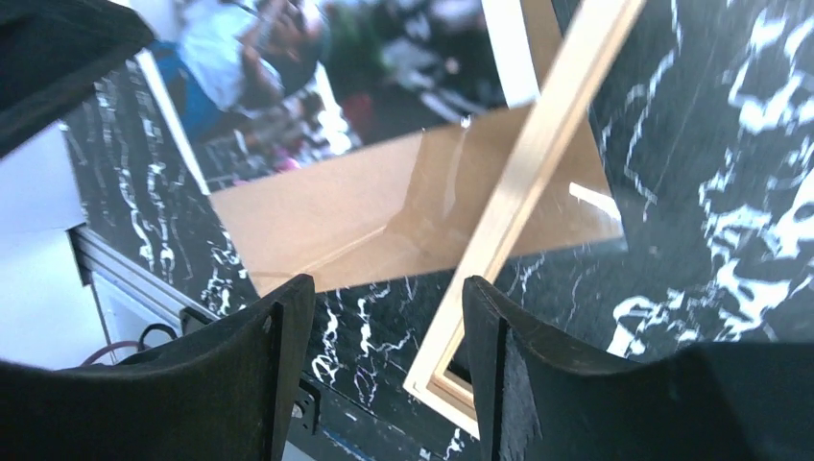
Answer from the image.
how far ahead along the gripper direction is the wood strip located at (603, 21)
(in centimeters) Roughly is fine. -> 8 centimeters
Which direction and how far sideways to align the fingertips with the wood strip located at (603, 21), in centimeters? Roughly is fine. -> 9 centimeters right
